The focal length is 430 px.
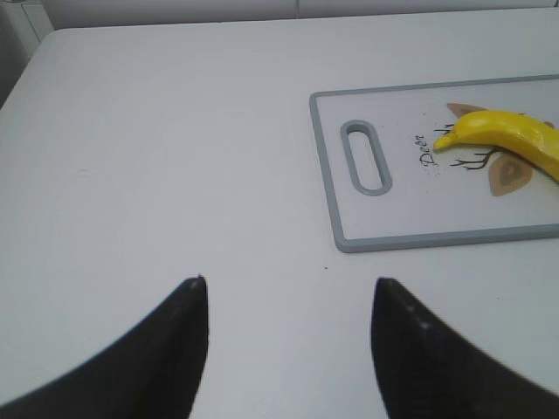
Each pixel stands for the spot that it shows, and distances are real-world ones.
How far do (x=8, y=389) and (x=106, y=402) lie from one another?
336 millimetres

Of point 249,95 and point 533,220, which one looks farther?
point 249,95

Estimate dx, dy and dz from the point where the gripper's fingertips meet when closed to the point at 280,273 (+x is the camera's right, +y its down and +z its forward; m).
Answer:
(-0.003, 0.035, 0.258)

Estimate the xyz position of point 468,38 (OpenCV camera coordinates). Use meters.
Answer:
(0.258, -0.219, 0.598)

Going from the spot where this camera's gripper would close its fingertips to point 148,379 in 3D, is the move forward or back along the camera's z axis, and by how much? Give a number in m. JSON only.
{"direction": "back", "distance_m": 0.048}

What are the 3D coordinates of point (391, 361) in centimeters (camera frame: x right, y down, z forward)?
(2.6, 3.9, 10.2)

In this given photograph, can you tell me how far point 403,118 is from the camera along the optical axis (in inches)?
19.45

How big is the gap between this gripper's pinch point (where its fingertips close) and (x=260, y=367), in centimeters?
23.0

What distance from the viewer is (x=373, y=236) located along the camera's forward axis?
1.294ft

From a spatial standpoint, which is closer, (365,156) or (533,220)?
(533,220)

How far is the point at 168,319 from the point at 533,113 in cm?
52.0

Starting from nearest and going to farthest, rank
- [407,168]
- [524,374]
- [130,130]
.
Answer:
1. [524,374]
2. [407,168]
3. [130,130]

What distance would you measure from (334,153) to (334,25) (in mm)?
267

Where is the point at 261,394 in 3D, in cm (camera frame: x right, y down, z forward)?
(-1.5, 14.5, 31.6)

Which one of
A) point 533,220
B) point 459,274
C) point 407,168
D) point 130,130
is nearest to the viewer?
point 459,274

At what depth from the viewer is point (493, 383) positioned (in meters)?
0.07

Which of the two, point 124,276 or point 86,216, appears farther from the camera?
point 86,216

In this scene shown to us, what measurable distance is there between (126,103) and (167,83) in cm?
5.9

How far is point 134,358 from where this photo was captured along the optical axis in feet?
0.26

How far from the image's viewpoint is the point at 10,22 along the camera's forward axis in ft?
2.11

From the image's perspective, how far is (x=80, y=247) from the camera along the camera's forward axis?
15.83 inches

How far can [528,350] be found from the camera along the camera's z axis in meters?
0.33

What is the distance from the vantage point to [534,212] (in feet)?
1.33

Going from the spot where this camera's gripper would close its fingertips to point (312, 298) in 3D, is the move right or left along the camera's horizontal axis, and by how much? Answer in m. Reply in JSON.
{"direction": "right", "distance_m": 0.024}

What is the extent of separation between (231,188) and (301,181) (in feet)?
0.24

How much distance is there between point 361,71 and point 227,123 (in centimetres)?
19.3

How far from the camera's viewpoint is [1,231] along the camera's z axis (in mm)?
417
